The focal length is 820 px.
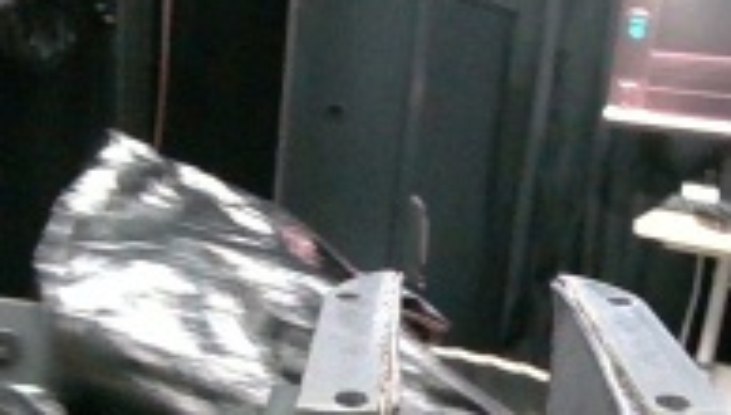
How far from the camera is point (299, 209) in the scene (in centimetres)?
176.5

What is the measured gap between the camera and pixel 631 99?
1.824 meters

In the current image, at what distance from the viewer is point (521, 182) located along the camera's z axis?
2256mm

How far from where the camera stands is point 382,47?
5.444 ft

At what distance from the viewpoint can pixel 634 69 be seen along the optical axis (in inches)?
71.38

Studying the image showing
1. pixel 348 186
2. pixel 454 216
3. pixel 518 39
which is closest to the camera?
pixel 348 186

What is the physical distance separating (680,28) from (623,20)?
4.83 inches

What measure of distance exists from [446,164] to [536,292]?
0.607 m

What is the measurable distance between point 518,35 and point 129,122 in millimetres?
1095

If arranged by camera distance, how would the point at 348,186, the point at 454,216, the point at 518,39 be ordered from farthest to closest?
the point at 518,39 → the point at 454,216 → the point at 348,186

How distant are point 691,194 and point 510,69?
0.672 meters

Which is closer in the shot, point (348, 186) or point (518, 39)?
point (348, 186)

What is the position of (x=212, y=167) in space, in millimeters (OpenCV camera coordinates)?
(-294, -74, 1627)

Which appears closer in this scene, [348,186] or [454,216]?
[348,186]

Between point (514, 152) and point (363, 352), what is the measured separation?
2.218 metres

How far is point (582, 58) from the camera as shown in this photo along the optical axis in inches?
84.12

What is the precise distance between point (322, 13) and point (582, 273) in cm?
100.7

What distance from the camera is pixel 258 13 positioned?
5.080ft

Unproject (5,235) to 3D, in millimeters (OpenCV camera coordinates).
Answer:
(-685, 57, 1599)

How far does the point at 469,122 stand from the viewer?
1949 millimetres

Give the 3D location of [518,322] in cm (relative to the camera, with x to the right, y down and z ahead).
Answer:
(43.9, 32.9, 230.6)

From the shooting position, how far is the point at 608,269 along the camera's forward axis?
7.033 ft
